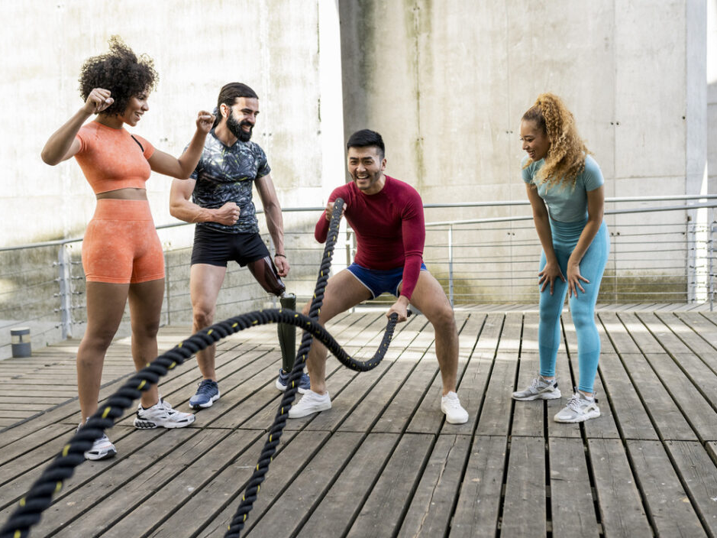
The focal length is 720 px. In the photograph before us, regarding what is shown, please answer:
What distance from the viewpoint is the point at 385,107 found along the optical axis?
25.8 feet

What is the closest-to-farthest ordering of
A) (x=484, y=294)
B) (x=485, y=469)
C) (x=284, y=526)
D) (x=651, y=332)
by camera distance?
(x=284, y=526) → (x=485, y=469) → (x=651, y=332) → (x=484, y=294)

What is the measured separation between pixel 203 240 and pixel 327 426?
1035mm

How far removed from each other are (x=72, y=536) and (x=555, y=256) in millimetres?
2220

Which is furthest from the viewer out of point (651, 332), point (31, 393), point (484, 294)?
point (484, 294)

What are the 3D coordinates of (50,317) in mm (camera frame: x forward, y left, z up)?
(8416, 3595, -565)

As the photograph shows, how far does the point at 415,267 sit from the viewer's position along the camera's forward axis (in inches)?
115

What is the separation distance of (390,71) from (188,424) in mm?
5639

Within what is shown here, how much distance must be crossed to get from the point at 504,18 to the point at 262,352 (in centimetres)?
476

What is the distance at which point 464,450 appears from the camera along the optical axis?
8.73 feet

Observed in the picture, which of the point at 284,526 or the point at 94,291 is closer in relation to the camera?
the point at 284,526

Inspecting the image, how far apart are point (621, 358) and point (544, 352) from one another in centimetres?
115

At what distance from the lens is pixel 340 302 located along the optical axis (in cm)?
320

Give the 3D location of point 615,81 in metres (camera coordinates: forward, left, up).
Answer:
(7.31, -2.62, 1.91)

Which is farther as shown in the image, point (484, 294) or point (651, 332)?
point (484, 294)

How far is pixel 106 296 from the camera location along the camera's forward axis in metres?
2.64

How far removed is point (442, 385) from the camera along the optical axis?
3510 millimetres

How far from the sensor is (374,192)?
3.02 metres

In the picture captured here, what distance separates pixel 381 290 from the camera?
319 centimetres

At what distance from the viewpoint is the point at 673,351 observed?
439 cm

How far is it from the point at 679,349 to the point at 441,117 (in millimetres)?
4112

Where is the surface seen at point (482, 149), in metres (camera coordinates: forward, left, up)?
(7.68, -1.32, 1.28)

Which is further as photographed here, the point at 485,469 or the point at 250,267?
the point at 250,267
